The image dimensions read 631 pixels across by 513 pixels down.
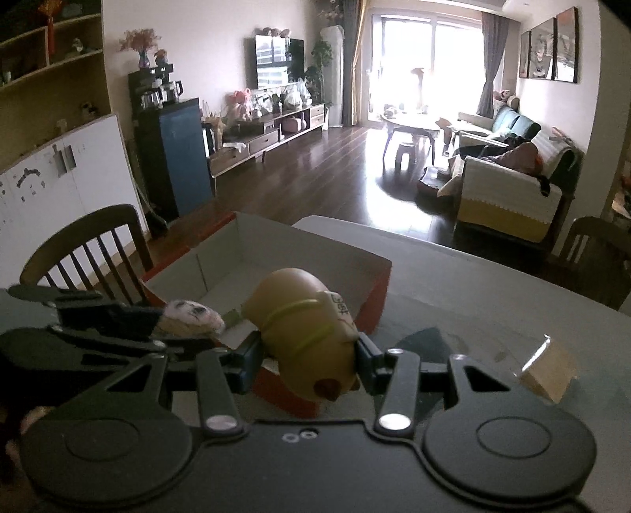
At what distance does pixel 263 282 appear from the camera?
138 mm

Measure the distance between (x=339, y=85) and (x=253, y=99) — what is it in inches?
67.86

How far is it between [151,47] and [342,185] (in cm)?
203.5

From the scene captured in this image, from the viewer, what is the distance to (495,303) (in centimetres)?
45.0

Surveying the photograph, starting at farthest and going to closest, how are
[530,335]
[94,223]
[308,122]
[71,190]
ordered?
[308,122] → [71,190] → [94,223] → [530,335]

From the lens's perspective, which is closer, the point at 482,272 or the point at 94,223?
the point at 482,272

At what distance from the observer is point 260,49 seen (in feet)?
8.561

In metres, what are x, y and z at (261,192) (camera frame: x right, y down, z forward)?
(-0.424, -0.697, 2.492)

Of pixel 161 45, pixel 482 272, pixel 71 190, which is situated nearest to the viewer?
pixel 482 272

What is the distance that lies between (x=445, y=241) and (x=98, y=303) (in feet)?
6.773

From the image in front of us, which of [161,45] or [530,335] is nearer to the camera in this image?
[530,335]

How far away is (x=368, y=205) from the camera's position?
91.46 inches

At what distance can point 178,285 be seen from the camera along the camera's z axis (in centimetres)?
42.8

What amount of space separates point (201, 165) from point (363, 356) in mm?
2408

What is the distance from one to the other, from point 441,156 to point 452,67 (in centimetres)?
172.9

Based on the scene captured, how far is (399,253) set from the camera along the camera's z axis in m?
0.564

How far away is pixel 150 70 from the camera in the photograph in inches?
61.42

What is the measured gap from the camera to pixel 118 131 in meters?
1.398

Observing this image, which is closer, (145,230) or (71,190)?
(71,190)

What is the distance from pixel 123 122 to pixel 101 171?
1.965 ft

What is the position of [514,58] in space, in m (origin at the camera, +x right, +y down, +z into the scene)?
(2.847, -2.968, 2.510)

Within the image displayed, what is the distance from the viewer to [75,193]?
128.3 cm

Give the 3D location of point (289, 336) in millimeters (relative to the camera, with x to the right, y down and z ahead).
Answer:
(-8, 26, 118)
